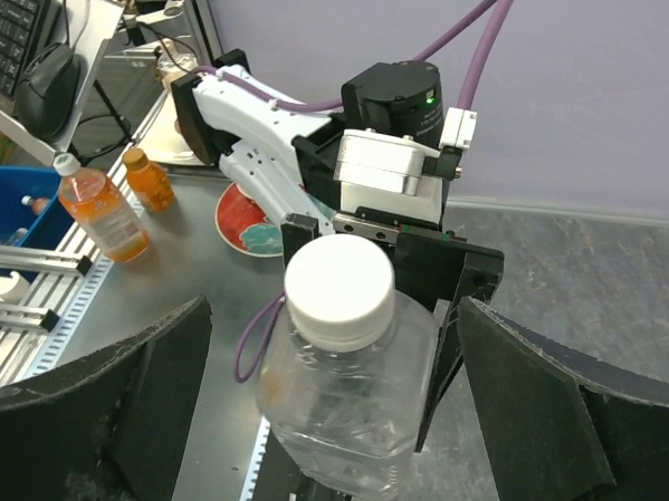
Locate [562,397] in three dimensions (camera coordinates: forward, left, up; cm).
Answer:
(8.0, -4.3, -2.7)

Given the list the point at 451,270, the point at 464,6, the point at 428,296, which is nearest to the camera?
the point at 451,270

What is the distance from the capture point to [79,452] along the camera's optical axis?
0.075 meters

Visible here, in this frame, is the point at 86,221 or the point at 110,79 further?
the point at 110,79

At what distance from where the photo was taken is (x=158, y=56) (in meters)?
1.138

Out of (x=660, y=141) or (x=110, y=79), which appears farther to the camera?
(x=110, y=79)

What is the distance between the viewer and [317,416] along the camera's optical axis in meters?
0.186

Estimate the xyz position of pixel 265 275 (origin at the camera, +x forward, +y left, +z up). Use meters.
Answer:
(0.726, 0.114, -0.041)

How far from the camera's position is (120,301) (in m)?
0.720

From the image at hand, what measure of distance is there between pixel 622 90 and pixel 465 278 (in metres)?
0.584

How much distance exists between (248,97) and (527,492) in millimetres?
433

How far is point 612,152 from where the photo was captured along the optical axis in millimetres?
715

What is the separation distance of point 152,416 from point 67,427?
34 millimetres

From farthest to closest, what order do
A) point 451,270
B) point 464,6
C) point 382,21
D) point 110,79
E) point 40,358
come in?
point 110,79 > point 40,358 > point 382,21 > point 464,6 > point 451,270

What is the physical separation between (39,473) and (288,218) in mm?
199

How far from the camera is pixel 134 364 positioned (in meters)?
0.096

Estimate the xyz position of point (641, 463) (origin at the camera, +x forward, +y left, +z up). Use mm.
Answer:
(60, -43, -30)

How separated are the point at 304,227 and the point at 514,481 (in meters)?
0.175

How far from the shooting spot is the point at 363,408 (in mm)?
181

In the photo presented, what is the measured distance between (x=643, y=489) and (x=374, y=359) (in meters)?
0.118

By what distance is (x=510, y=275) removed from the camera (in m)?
0.695

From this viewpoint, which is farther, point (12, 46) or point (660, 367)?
point (660, 367)

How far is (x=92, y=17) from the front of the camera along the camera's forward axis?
479mm
